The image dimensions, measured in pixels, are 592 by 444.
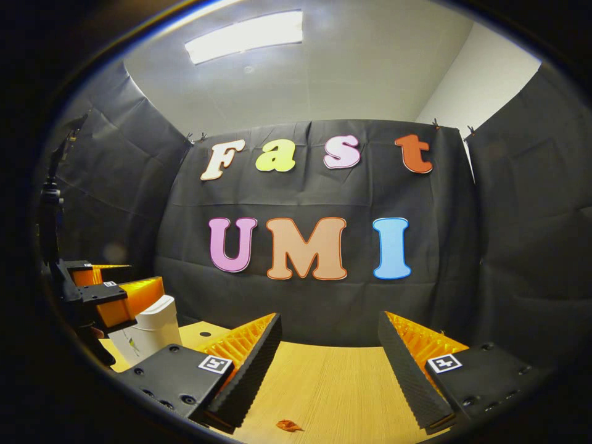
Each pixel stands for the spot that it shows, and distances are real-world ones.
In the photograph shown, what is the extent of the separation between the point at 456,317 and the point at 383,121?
1331 millimetres

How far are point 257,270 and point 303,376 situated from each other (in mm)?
562

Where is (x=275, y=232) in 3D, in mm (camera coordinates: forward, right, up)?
(940, -96, -54)

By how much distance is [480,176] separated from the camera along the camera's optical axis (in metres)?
0.683

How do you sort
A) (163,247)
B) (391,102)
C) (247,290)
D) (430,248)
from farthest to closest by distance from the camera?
(391,102), (163,247), (247,290), (430,248)

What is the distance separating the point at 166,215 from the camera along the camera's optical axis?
116.5 cm

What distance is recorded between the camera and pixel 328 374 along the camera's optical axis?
0.453 meters

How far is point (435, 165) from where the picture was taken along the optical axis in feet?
2.782

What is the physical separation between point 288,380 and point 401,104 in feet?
9.049

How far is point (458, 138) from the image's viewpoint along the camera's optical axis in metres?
0.846

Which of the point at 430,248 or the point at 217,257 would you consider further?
the point at 217,257

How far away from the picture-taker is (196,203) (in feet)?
3.746

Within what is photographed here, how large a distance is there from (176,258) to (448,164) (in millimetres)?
1615

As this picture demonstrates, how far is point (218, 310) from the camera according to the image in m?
0.876

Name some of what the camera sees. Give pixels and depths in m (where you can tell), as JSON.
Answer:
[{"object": "small orange-red crumpled scrap", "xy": [288, 425]}, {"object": "desk", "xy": [331, 382], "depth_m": 0.402}, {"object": "dark stand", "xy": [50, 203]}, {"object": "white bin", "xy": [149, 330]}]

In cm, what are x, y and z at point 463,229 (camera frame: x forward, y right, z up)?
(67.7, 73.5, -1.7)

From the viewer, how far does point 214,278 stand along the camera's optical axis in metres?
0.937

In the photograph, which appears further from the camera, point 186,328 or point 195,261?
point 195,261
